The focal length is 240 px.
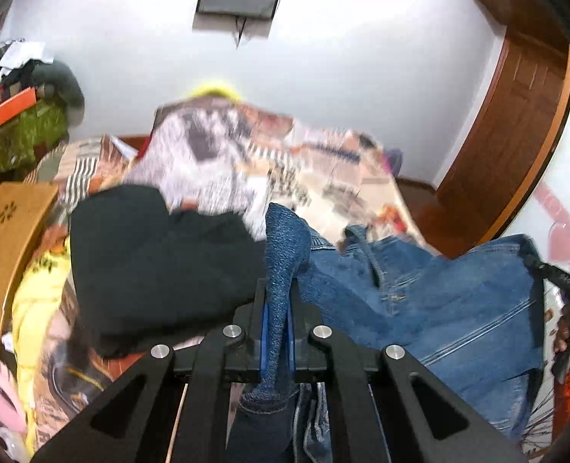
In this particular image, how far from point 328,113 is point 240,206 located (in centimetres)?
121.4

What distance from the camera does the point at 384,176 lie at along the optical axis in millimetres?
725

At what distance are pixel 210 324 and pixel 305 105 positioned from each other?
1366 millimetres

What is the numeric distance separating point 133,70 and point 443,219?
2.52 m

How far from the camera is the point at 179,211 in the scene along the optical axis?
1.309 feet

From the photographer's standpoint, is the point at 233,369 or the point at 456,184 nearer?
the point at 233,369

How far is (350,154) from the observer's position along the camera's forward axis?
0.68 m

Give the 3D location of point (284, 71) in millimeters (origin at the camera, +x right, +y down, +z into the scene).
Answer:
(5, -894, 1095)

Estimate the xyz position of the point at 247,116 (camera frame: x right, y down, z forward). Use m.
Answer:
(-0.104, -0.323, 0.597)

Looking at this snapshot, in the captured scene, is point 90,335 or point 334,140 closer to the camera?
point 90,335

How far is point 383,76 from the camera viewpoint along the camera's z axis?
1.18 m

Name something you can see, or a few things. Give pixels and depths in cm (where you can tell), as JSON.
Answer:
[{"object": "wooden door", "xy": [507, 141]}, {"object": "folded black garment", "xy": [155, 263], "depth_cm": 25.7}, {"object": "blue denim jacket", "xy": [449, 297]}]

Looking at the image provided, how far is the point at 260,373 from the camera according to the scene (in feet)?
0.21

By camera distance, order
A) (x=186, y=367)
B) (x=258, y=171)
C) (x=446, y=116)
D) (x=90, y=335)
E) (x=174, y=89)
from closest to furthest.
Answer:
(x=186, y=367), (x=90, y=335), (x=258, y=171), (x=174, y=89), (x=446, y=116)

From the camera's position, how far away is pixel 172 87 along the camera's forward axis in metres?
1.01

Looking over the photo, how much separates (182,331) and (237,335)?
0.22m

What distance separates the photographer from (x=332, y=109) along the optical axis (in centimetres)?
132.8

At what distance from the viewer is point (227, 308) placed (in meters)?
0.25
